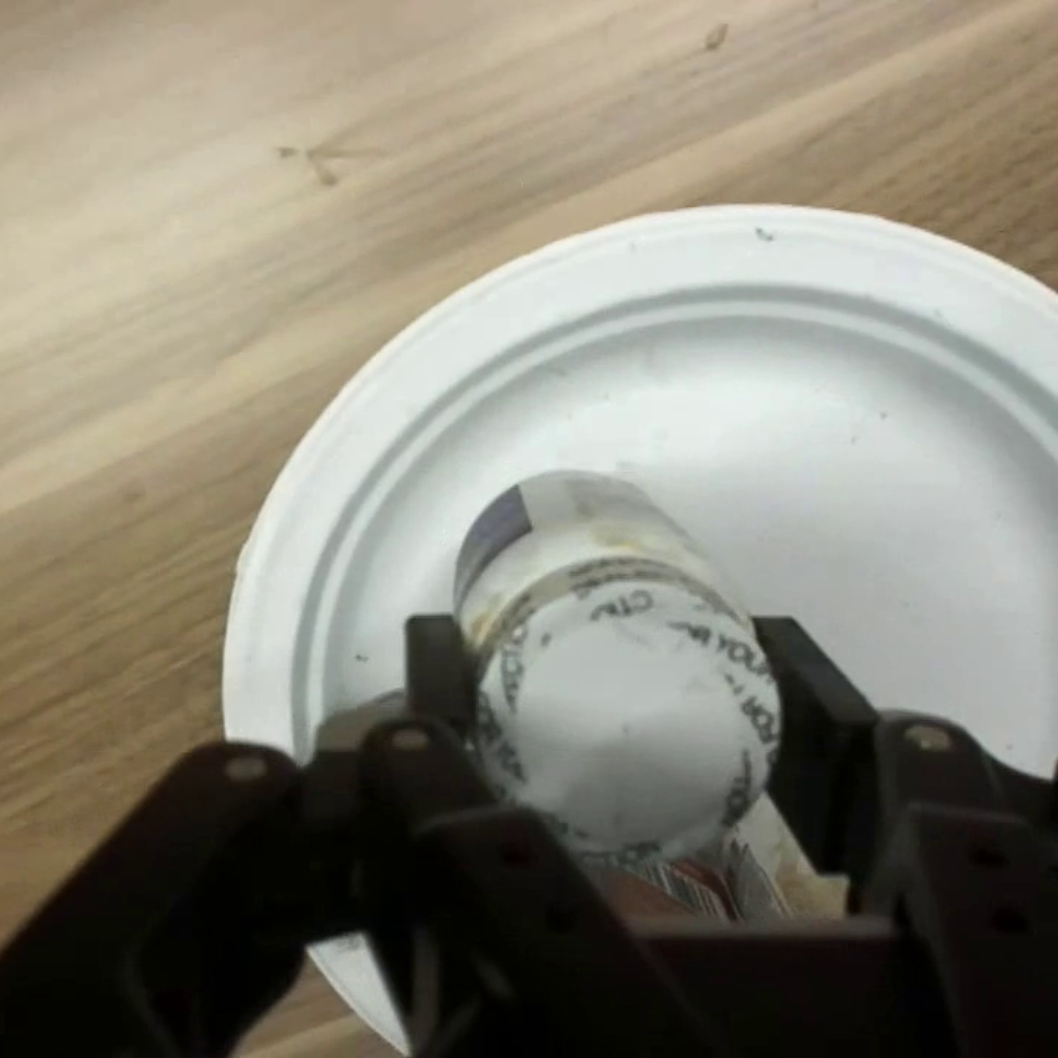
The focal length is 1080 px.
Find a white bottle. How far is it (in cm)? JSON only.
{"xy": [629, 714], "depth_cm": 14.2}
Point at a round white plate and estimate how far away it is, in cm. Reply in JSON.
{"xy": [910, 443], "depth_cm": 23.8}
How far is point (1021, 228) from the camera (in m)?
0.232
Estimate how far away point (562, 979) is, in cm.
8.0
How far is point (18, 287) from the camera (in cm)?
25.3
